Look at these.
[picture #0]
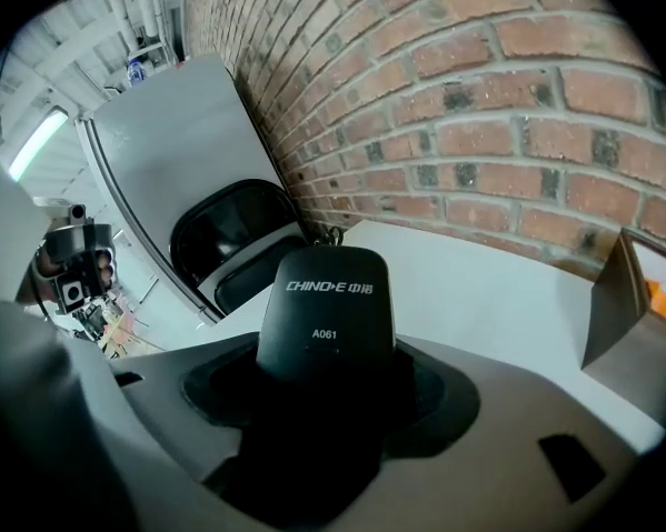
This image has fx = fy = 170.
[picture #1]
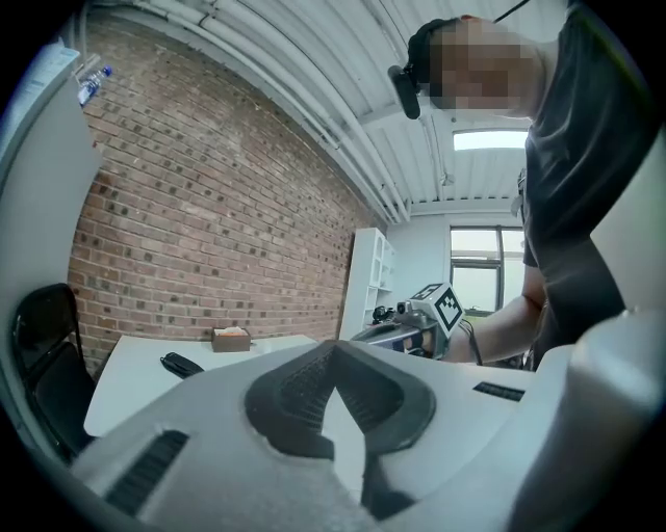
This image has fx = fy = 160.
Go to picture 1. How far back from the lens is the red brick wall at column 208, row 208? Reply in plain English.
Estimated at 0.690 m.
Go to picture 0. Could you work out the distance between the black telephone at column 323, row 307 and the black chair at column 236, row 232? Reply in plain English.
Around 0.498 m.
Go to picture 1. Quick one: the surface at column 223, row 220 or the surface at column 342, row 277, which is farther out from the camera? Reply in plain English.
Looks like the surface at column 342, row 277.
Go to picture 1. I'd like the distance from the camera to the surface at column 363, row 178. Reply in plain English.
The surface at column 363, row 178 sits about 1.782 m away.
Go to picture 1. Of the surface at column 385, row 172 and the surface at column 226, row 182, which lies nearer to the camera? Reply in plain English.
The surface at column 226, row 182 is closest.
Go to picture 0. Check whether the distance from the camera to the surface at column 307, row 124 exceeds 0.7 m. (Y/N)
N
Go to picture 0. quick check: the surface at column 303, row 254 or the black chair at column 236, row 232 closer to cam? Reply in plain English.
The surface at column 303, row 254, it seems.
